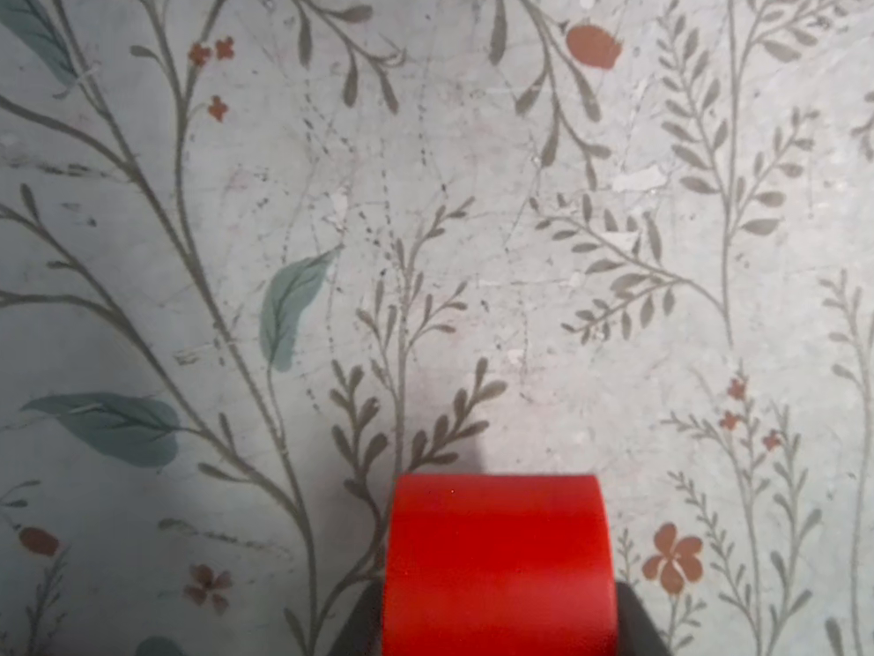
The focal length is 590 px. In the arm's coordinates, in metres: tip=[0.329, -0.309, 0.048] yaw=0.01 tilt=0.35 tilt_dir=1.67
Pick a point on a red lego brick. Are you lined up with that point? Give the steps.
Red lego brick: at (497, 600)
Going straight down, the gripper lands at: (493, 610)
Gap right in the image ≈ 0.001 m
Gap up in the image ≈ 0.011 m
Image right, in the arm's axes = (cos(yaw), sin(yaw)) = (cos(0.01), sin(0.01)) = (1.000, 0.010)
Image up, in the arm's axes = (-sin(yaw), cos(yaw)) = (-0.010, 1.000)
Move = gap right × image right + gap up × image up = 0.001 × (1.000, 0.010) + 0.011 × (-0.010, 1.000) = (0.001, 0.011) m
New position = tip + move = (0.329, -0.309) + (0.001, 0.011) = (0.330, -0.298) m
Length of the move = √(0.001² + 0.011²) = 0.011 m
Lined up (within 0.02 m)? 0.011 < 0.02, so yes
